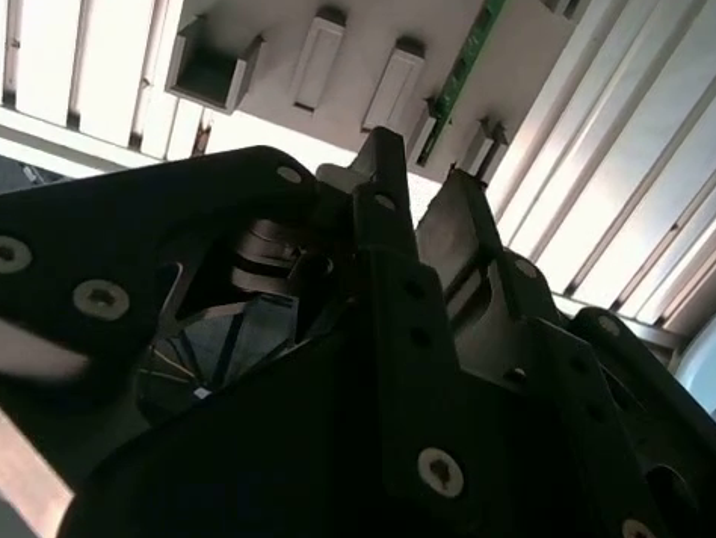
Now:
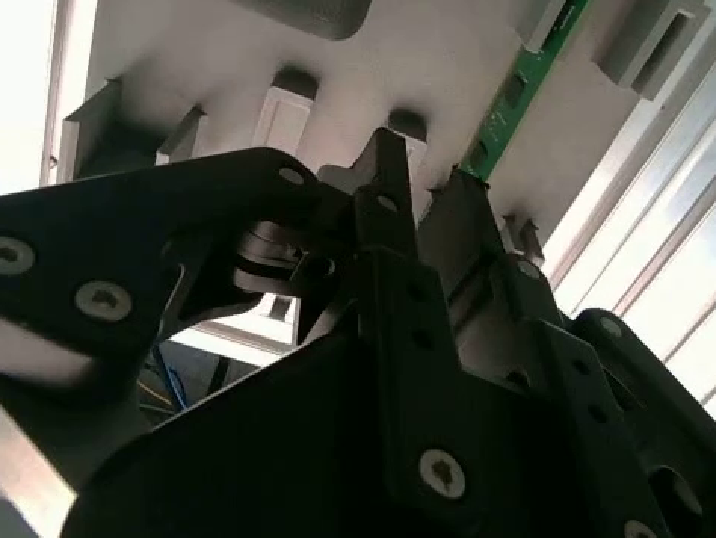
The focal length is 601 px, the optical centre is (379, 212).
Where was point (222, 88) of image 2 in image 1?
[279, 21]
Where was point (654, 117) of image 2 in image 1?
[587, 44]
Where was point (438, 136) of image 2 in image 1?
[432, 58]
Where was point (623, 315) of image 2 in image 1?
[573, 204]
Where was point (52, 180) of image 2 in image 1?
[145, 96]
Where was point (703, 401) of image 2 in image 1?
[639, 280]
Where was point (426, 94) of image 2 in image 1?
[423, 25]
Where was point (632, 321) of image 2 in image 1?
[580, 209]
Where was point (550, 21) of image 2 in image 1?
out of view
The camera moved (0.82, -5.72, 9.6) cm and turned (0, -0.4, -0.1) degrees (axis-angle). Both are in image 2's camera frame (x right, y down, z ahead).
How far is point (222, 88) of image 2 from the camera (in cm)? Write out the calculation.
In image 1: (279, 21)
Lens distortion: small
With the camera's turn undone = (279, 21) rotated by (0, 0.4, 0.1) degrees = (284, 21)
Parallax in y = 21 − 88 = -67 px
Pixels from centre = 21 − 212 = -191 px
Depth = (focal length × move down − pixels from centre × move ahead) / parallax = (601 × (-5.72) − (-191) × 9.6) / (-67) = (-3437.72 − (-1833.6)) / (-67) = -1604.12 / (-67) = 23.9 cm
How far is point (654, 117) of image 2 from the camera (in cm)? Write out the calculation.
In image 1: (587, 44)
Lens distortion: small
With the camera's turn undone = (587, 44) rotated by (0, 0.4, 0.1) degrees = (592, 44)
Parallax in y = 44 − 117 = -73 px
Pixels from centre = 44 − 212 = -168 px
Depth = (focal length × move down − pixels from centre × move ahead) / parallax = (601 × (-5.72) − (-168) × 9.6) / (-73) = (-3437.72 − (-1612.8)) / (-73) = -1824.92 / (-73) = 25.0 cm
